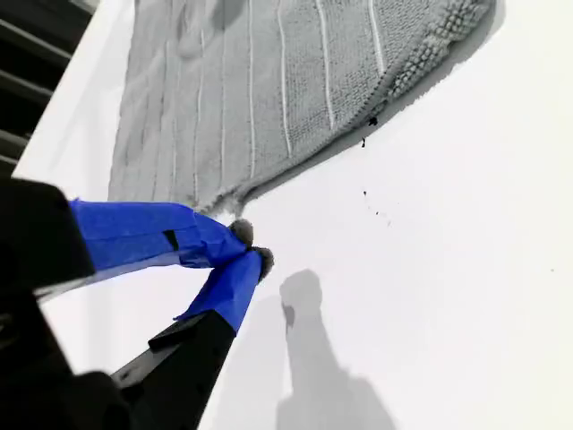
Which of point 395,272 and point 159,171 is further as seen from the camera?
point 159,171

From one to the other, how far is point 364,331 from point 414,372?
0.020 meters

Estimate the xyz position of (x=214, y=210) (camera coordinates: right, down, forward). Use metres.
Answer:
(-0.040, -0.002, 0.215)

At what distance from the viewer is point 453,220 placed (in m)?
0.121

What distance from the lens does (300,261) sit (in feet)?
0.525

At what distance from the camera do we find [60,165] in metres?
0.523

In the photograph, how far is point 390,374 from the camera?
121mm

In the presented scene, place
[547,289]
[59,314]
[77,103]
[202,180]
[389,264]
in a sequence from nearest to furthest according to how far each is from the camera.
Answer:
[547,289], [389,264], [202,180], [59,314], [77,103]

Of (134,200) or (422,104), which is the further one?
(134,200)

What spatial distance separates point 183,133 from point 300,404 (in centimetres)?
19.1

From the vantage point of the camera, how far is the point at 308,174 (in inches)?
6.78

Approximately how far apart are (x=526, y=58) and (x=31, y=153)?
80.9cm

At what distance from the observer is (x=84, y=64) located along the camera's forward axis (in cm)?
60.6

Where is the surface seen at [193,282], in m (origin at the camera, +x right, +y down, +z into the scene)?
(-0.049, 0.035, 0.206)

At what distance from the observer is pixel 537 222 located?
105 mm

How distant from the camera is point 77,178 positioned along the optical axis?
0.438m

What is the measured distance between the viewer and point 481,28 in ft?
0.441

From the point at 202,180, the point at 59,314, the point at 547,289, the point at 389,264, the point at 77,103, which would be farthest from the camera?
the point at 77,103

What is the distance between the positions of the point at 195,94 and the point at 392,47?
0.162 meters

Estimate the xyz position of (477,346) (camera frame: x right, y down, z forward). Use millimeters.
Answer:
(49, 34, 106)

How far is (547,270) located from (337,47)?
0.122 m

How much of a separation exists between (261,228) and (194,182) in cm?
7.1
